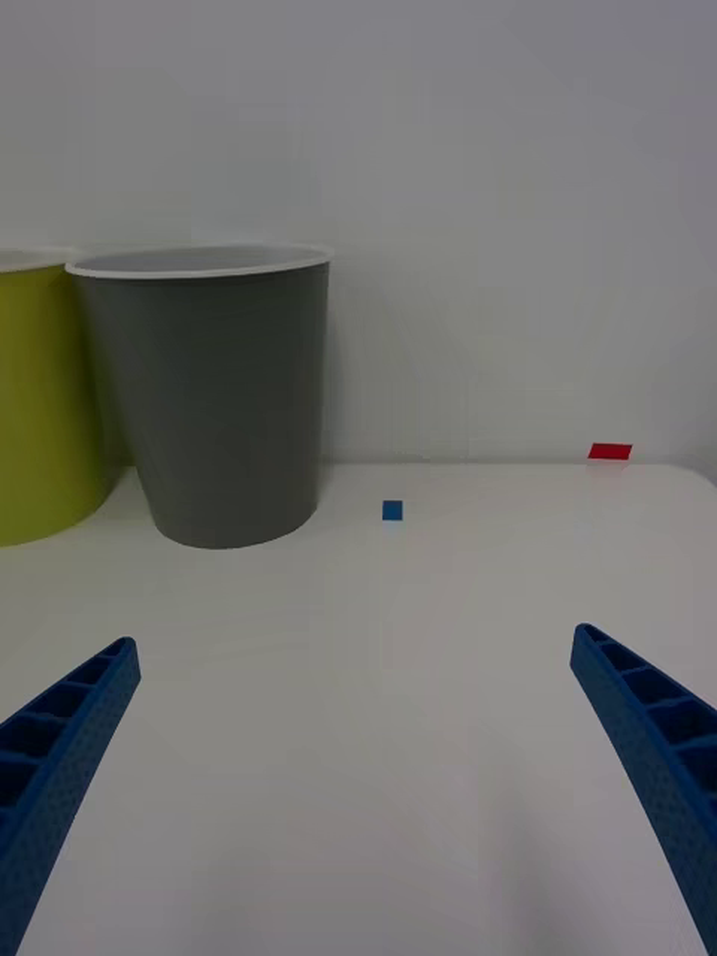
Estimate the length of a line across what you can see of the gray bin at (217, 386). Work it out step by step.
Actual size ≈ 28.0 cm
Opposite edges: (198, 248), (198, 545)
Size in the image = 545 - 248 = 297 px
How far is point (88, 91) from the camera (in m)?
0.51
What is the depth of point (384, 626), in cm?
41.3
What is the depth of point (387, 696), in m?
0.36
